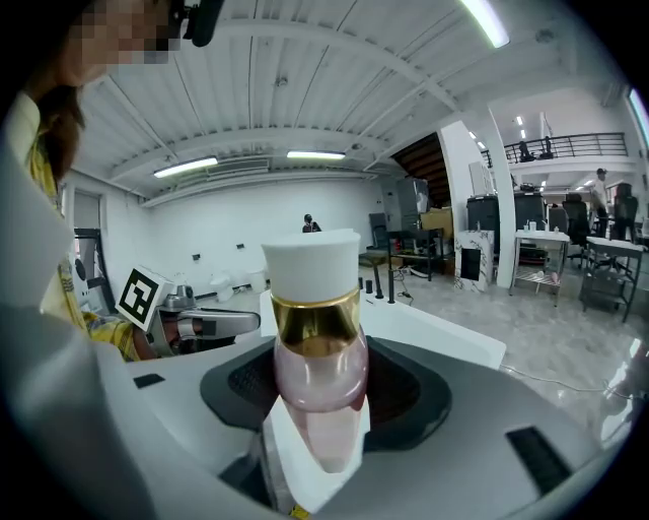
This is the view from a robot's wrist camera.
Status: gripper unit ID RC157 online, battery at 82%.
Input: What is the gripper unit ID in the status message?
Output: RC157
Input: Tell me how far into the scene the point at (235, 221) sits, measured from the camera. Measure in cm. Digits only.
Output: 333
Input: Check if the point at (296, 181) is closer to camera than the point at (404, 293).
Output: No.
Input: What's the z-distance of the point at (388, 139) from the camera? Measure in cm. Digits only.
Output: 269
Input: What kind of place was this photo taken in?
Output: A large indoor workshop or office space
Input: camera to the bottle at pixel (316, 376) distance pls
Measure in cm. Digits only.
Output: 6
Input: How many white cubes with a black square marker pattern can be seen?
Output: One
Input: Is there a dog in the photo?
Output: No, there isn't.
